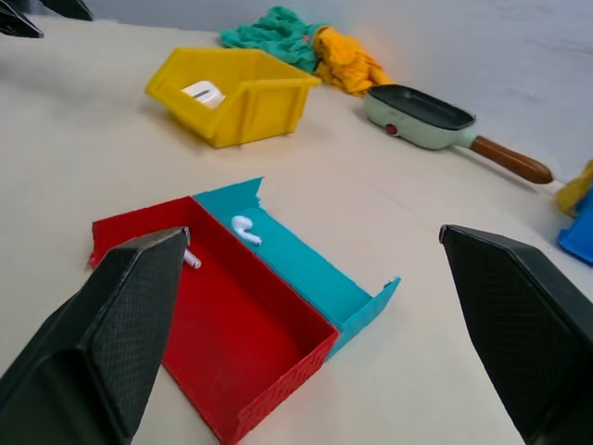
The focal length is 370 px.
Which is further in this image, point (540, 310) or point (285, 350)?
point (285, 350)

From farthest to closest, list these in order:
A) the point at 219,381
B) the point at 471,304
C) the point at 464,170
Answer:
the point at 464,170
the point at 219,381
the point at 471,304

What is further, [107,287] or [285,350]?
[285,350]

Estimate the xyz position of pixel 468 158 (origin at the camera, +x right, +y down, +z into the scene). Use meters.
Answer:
(0.305, -0.114, 0.644)

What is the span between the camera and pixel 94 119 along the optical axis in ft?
1.35

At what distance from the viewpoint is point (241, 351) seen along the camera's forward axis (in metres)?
0.22

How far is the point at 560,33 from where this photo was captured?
0.62 m

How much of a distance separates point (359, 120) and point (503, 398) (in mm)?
624

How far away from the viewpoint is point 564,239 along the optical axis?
17.74 inches

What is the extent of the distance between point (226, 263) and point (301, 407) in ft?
0.38

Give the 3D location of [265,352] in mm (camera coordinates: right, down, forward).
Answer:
(-18, 80, 227)

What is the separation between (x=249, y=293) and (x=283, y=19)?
0.87m

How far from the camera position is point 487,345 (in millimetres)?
79

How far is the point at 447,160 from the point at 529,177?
0.13 m

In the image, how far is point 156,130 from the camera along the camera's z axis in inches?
16.91

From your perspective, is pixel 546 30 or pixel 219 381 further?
pixel 546 30

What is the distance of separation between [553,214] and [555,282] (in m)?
0.58

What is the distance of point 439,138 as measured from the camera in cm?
59.9

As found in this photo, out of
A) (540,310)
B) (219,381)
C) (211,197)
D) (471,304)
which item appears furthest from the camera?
(211,197)

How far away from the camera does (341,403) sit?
215 mm

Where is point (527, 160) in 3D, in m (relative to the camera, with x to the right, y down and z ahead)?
(0.368, -0.098, 0.579)

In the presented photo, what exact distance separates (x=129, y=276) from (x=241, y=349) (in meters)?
0.17

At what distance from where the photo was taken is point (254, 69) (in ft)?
1.78
